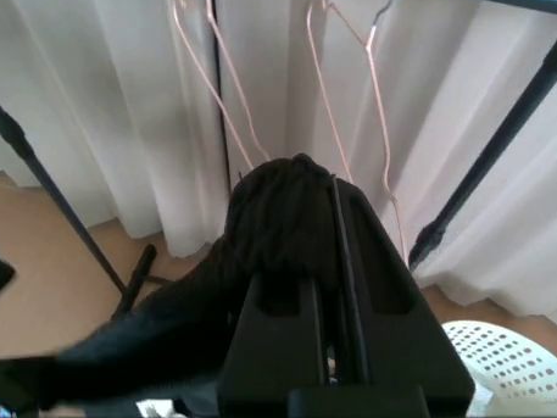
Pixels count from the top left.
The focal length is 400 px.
The camera is separated from the spot at <96, 310> by 138.8 centimeters.
Between the spot at <549, 24> and the spot at <538, 191>, the greater distance from the camera belongs to the spot at <538, 191>.
Measured point to point, the spot at <215, 222> and the spot at <549, 24> are 99.9 centimeters apart.
